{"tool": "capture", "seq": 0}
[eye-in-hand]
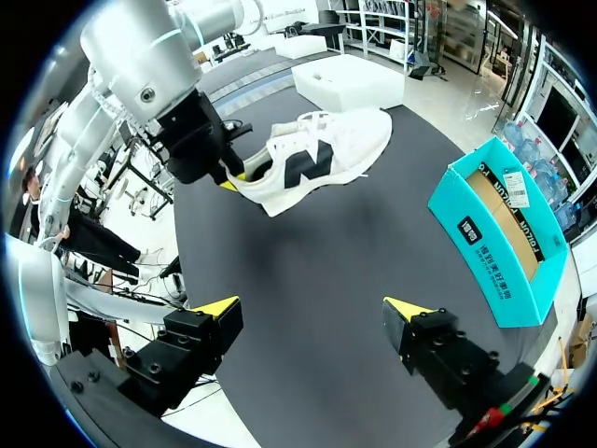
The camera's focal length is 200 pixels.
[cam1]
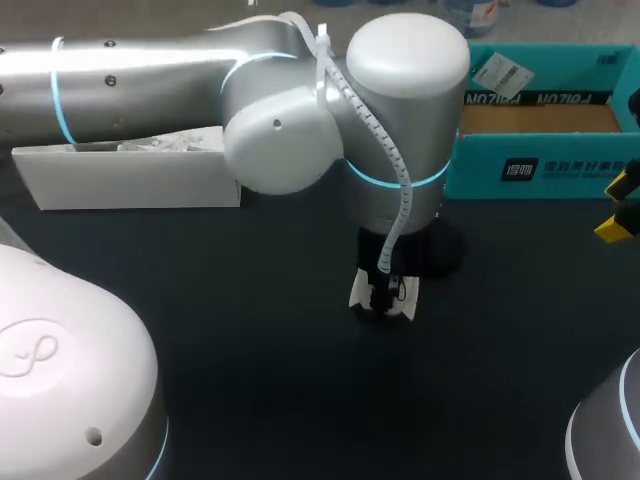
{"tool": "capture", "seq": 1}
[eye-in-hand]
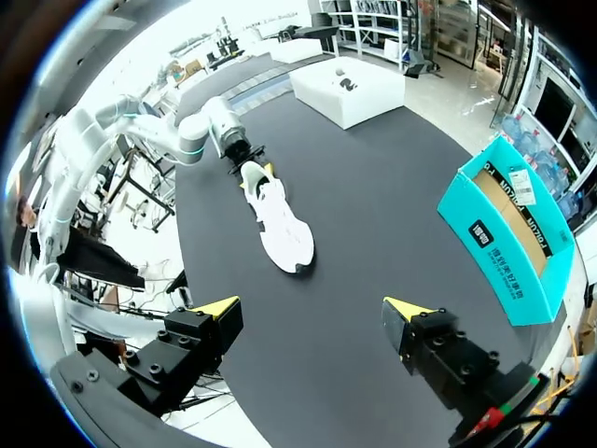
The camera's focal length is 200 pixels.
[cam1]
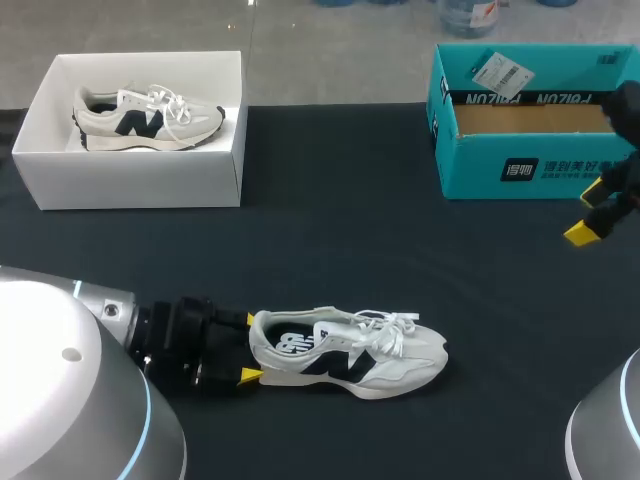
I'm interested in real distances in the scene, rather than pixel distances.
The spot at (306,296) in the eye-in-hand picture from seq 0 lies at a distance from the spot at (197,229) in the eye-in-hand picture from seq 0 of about 40 centimetres.
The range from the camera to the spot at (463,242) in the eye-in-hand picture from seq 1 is 37 centimetres.
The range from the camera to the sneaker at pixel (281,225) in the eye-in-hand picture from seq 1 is 44 centimetres.
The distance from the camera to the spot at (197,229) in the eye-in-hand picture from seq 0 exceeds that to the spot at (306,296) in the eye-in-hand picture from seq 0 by 13 centimetres.
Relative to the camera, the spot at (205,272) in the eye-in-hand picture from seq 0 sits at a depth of 47 centimetres.
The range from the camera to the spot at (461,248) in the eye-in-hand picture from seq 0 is 37 centimetres.
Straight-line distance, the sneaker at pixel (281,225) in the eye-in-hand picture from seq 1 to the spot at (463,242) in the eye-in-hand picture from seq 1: 44 centimetres.
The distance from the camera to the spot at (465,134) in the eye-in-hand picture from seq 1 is 143 centimetres.
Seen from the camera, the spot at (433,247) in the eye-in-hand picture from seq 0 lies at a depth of 40 centimetres.
